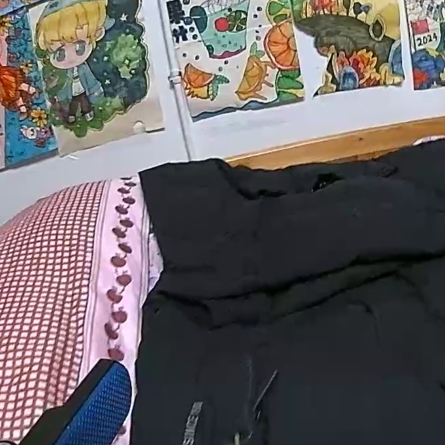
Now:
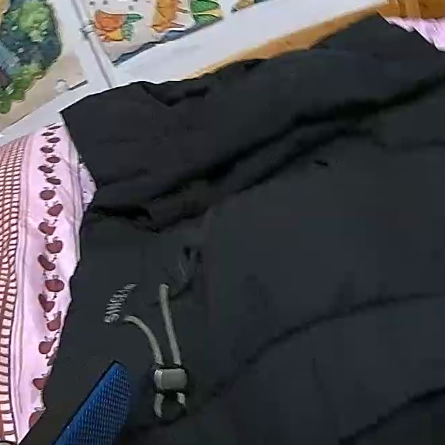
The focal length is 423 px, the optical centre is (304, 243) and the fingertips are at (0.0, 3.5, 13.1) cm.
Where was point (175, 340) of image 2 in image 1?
out of view
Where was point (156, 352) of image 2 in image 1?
out of view
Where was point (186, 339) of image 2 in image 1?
out of view
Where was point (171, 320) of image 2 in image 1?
out of view
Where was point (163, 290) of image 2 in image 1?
[237, 439]
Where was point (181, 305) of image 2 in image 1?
out of view
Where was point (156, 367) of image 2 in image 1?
out of view
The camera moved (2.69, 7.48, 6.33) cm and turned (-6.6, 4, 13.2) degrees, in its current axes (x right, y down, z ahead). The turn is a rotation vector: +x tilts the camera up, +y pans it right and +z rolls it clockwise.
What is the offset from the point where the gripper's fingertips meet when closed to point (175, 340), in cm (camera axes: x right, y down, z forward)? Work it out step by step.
Same point in image 1: out of view, so can't triangulate
Depth: about 14.3 cm
Right of the camera: about -4.6 cm
Down from the camera: about 3.4 cm
From the fingertips = (right, down, depth) - fingertips = (-4.6, 3.4, 14.3) - (0.0, 3.5, 13.1) = (-4.6, -0.1, 1.2) cm
Between the fingers? maybe
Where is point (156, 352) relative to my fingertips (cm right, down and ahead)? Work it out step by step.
Same point in image 1: out of view, so can't triangulate
Depth: about 13.9 cm
Right of the camera: about -5.2 cm
Down from the camera: about 3.8 cm
From the fingertips = (right, down, depth) - fingertips = (-5.2, 3.8, 13.9) - (0.0, 3.5, 13.1) = (-5.2, 0.3, 0.8) cm
Between the fingers? no
